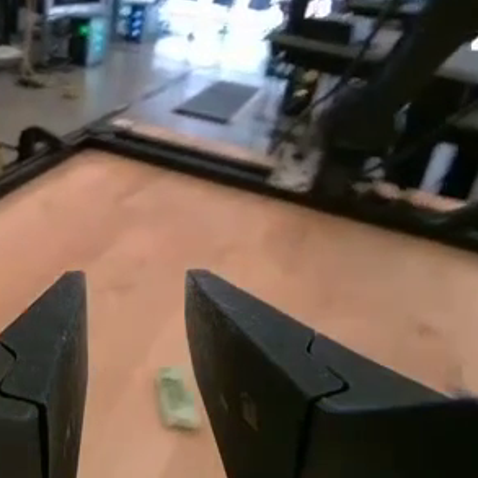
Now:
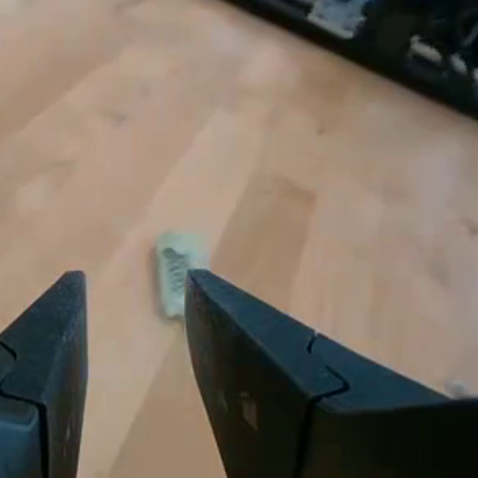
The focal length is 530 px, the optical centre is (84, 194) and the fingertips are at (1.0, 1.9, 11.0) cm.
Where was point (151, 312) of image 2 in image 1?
[156, 424]
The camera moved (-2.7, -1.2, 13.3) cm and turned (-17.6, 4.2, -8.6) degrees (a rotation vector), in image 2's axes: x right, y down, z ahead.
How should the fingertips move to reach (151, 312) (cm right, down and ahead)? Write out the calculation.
Match in image 1: (156, 424)
Lens distortion: small
Without the rotation = (156, 424) rotated by (17.6, -4.2, 8.6) degrees = (92, 253)
Parallax in x = 92 - 151 = -59 px
Pixels from centre = 92 - 84 = 8 px
Depth = (focal length * move right - pixels from centre * move ahead) / parallax = (530 * (-2.7) - 8 * 13.3) / (-59) = (-1431 - 106.4) / (-59) = -1537.4 / (-59) = 26.1 cm
Right of the camera = (x - centre x) * depth / focal length = (151 - 84) * 26.1 / 530 = 3.3 cm
Down from the camera = (y - centre y) * depth / focal length = (312 - 194) * 26.1 / 530 = 5.8 cm
Offset = (right, down, depth) - fingertips = (3.3, 5.8, 26.1) - (1.0, 1.9, 11.0) = (2.3, 3.9, 15.1) cm
If I closed now, would that point be between the fingertips? no
